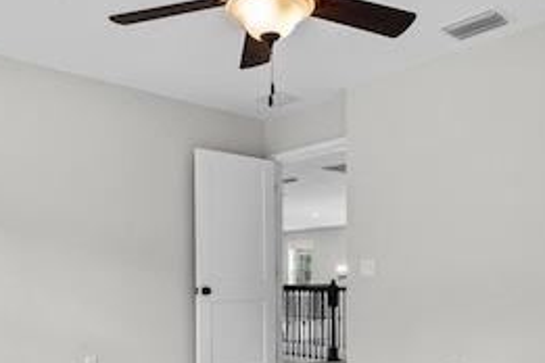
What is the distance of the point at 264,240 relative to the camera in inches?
199

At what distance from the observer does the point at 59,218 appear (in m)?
3.93

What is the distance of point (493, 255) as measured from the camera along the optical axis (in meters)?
3.61

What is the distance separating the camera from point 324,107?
4973 mm

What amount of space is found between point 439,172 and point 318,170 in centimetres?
424

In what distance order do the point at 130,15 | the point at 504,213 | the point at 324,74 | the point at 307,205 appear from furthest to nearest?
the point at 307,205, the point at 324,74, the point at 504,213, the point at 130,15

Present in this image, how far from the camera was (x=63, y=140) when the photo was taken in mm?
4050

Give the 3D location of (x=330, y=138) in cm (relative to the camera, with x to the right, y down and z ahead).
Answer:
(45, -31, 488)

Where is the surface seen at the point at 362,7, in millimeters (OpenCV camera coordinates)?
(328, -630, 2391)

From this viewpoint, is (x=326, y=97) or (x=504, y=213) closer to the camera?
(x=504, y=213)

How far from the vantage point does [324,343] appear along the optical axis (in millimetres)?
7439

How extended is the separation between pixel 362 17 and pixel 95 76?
237cm

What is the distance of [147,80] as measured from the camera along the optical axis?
4.35 m

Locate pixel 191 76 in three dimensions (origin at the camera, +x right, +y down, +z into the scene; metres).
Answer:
(-0.58, -0.70, 4.28)

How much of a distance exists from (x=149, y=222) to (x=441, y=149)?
212cm

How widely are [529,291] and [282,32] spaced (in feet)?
7.03

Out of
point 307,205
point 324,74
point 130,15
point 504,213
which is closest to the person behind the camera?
point 130,15

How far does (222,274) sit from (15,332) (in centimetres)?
167

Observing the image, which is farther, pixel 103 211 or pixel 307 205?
pixel 307 205

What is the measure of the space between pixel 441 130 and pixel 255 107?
1686 millimetres

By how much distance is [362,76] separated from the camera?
14.2 ft

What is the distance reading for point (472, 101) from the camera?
3.84 m
